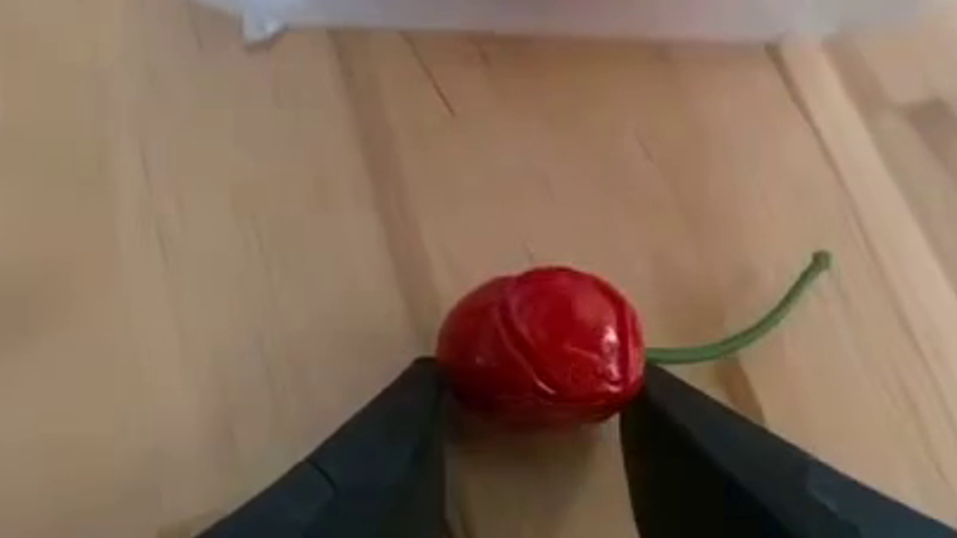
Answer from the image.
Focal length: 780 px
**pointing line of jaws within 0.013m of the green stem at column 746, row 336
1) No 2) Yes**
1)

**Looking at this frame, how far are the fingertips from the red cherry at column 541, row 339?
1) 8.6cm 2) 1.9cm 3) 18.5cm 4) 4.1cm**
2)

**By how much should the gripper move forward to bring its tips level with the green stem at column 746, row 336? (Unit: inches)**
0.6in

